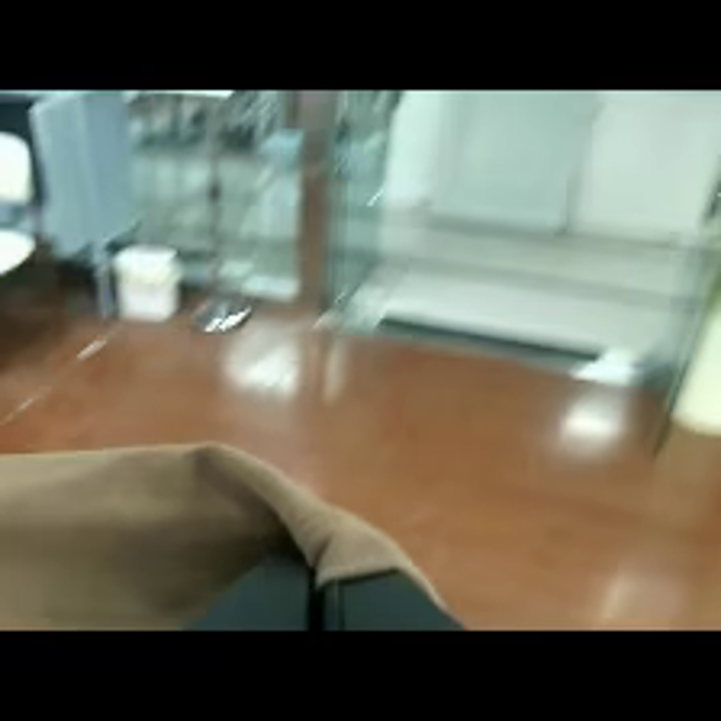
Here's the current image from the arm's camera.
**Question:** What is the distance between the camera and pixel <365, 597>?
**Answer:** 14.7 centimetres

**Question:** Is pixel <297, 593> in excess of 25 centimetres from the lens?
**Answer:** Nope

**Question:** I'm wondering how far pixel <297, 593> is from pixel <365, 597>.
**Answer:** 1.4 centimetres

